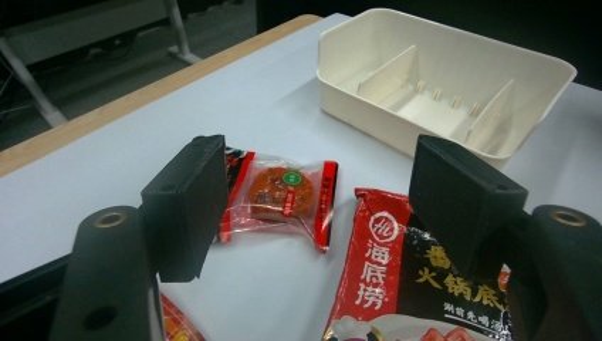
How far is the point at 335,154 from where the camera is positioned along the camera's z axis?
0.345 metres

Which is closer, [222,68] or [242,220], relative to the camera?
[242,220]

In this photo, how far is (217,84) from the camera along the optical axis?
44.1cm

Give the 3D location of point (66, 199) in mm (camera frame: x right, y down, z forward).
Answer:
(-229, 29, 299)

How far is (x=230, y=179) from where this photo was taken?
304mm

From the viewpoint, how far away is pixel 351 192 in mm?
307

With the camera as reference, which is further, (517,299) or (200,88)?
(200,88)

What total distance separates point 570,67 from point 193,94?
430 millimetres

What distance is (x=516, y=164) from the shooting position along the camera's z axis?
33.8 centimetres

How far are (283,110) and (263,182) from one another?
14.1 cm

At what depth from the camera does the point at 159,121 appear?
383 millimetres

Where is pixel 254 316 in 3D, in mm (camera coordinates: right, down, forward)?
(-33, 107, 225)

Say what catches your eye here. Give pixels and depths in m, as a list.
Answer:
- cream box (442, 85): 0.398 m
- big packet (418, 284): 0.216 m
- small packet (280, 196): 0.274 m

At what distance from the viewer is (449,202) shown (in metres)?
0.086

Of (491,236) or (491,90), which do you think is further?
(491,90)

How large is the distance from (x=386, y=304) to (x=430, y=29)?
32.8 cm

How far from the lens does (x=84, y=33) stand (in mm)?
1414

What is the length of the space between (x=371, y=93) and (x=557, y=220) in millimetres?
320
